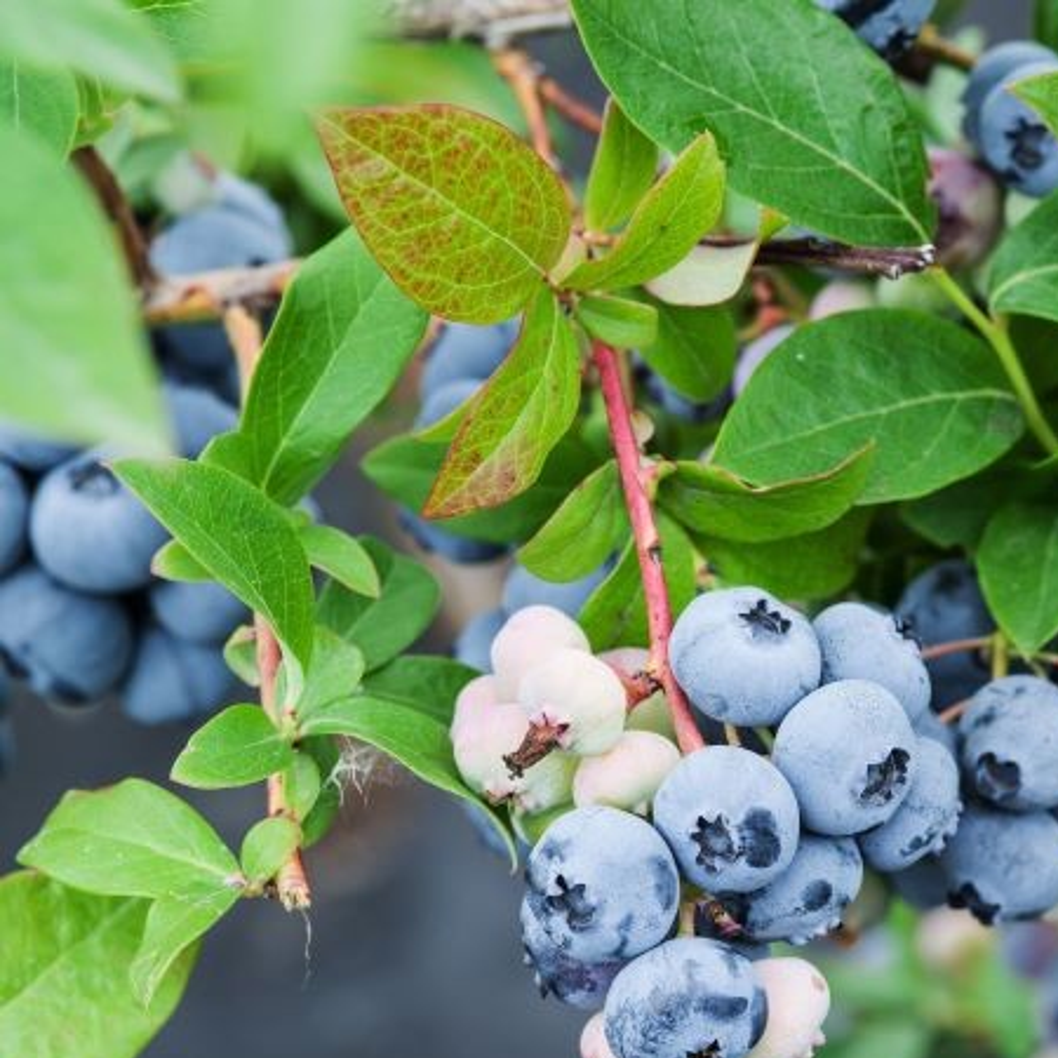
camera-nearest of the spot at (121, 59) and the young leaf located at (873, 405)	spot at (121, 59)
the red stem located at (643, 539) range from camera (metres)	0.294
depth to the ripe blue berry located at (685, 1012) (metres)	0.274
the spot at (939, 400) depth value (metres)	0.322
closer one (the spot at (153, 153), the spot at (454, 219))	spot at (454, 219)
